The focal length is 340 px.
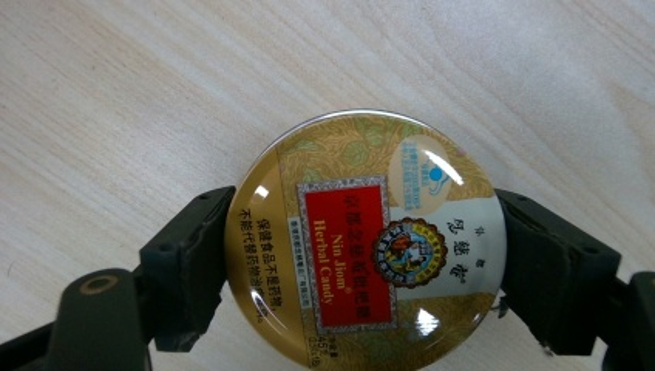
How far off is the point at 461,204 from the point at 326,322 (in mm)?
38

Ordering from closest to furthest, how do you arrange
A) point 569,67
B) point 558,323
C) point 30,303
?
point 558,323, point 569,67, point 30,303

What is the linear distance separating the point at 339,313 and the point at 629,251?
0.306 ft

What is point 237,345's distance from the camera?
0.115 m

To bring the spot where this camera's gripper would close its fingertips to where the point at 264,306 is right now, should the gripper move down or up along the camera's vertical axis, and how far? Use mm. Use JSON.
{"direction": "down", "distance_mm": 20}

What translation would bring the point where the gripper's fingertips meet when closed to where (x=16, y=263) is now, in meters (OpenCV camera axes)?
(-0.114, 0.020, 0.001)

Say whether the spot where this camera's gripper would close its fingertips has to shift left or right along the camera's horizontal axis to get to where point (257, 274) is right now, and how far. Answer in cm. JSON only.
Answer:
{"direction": "left", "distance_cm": 2.4}

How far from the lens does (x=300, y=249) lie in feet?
0.231

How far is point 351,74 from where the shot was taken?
0.097 m

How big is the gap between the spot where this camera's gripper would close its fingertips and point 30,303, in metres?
0.117

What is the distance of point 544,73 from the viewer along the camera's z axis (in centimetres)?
9.5

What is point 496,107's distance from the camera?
0.318 ft

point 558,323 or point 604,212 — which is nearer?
point 558,323

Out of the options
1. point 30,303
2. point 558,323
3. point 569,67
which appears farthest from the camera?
point 30,303

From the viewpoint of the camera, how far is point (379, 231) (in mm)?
69

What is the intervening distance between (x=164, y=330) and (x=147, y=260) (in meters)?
0.015

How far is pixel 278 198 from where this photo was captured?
6.9cm

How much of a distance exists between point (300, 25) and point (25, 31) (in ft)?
0.266

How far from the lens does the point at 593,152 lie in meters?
0.098

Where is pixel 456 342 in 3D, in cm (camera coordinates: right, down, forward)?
(2.8, 3.5, 7.3)

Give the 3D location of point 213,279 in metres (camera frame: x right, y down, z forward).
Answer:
(-0.024, 0.020, 0.072)

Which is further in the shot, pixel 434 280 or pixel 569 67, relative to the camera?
pixel 569 67

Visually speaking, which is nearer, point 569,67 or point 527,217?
point 527,217

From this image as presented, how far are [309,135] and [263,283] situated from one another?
33mm

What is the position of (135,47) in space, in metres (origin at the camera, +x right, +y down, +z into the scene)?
(-0.056, -0.040, 0.098)

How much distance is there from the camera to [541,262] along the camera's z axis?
66 millimetres

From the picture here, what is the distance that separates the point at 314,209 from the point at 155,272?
3.2 centimetres
